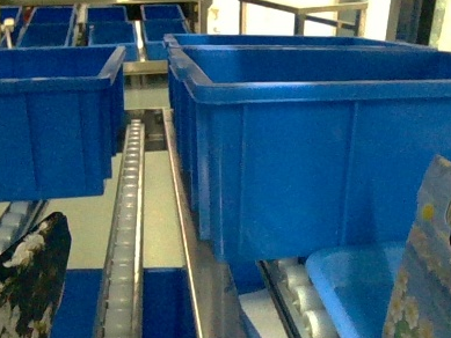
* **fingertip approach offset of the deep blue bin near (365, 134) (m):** 0.276
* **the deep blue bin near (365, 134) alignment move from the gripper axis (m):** 0.119 right, 0.154 down
